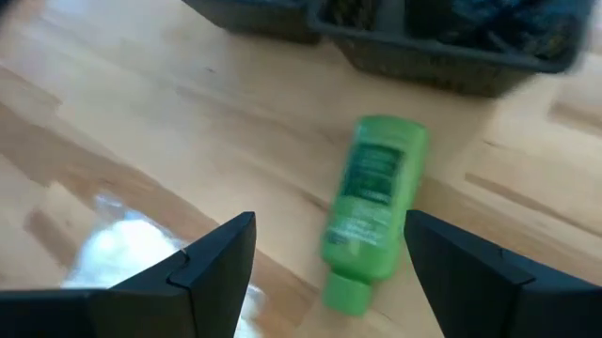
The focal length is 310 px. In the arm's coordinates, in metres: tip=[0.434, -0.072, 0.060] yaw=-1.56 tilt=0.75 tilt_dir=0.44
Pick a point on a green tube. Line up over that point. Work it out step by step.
Green tube: at (369, 208)
Where the gripper would land: (359, 231)
Offset right in the picture ~ 0.005 m
Offset up in the picture ~ 0.011 m
Picture right, in the arm's axes = (cos(yaw), sin(yaw)) = (cos(-1.56), sin(-1.56)) = (0.011, -1.000)
Picture up, in the arm's axes = (-sin(yaw), cos(yaw)) = (1.000, 0.011)
Move = offset right * picture right + offset up * picture up = 0.005 * (0.011, -1.000) + 0.011 * (1.000, 0.011) = (0.011, -0.005) m
New position = tip + move = (0.434, -0.072) + (0.011, -0.005) = (0.445, -0.077) m
Distance to move = sqrt(0.011**2 + (-0.005)**2) = 0.012 m
Lined up to begin with (within 0.02 m)? 0.012 < 0.02, so yes
